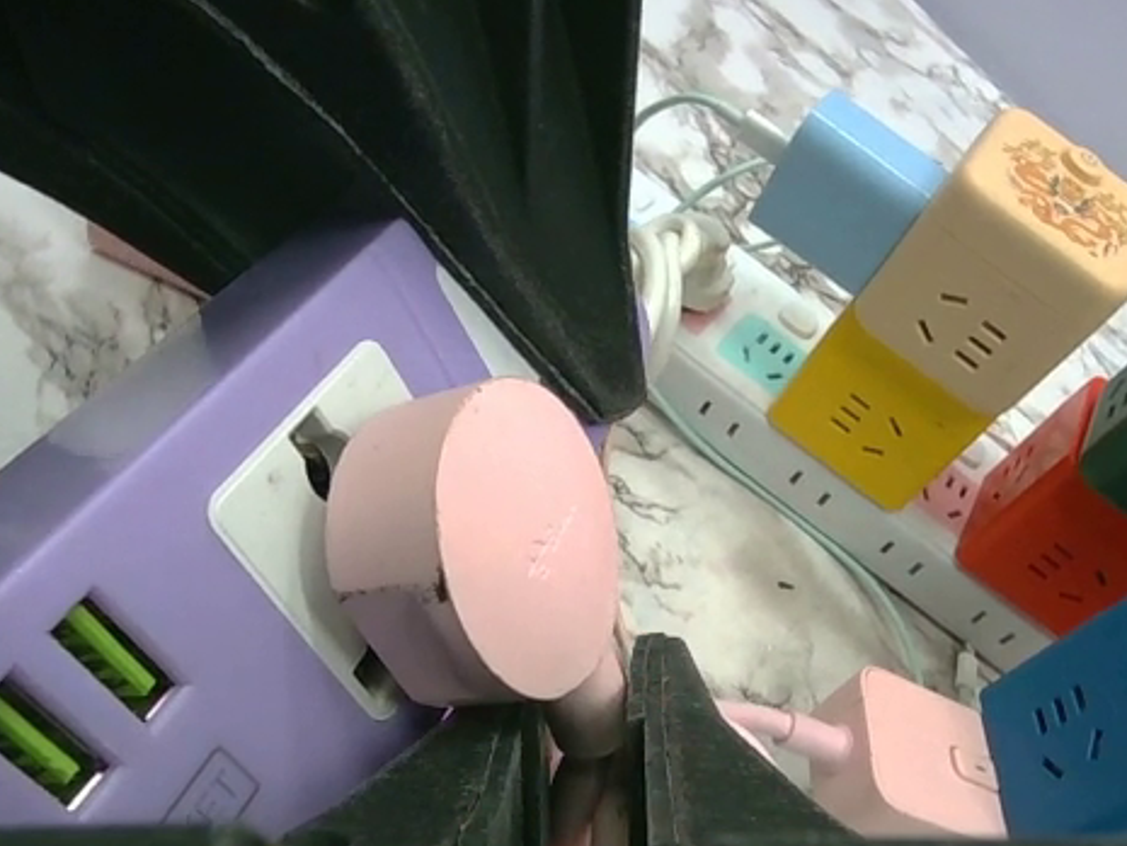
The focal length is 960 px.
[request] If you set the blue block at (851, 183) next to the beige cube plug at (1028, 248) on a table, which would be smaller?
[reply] the blue block
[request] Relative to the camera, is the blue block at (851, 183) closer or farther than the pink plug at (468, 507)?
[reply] farther
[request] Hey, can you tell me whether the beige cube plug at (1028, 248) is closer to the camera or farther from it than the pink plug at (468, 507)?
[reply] farther
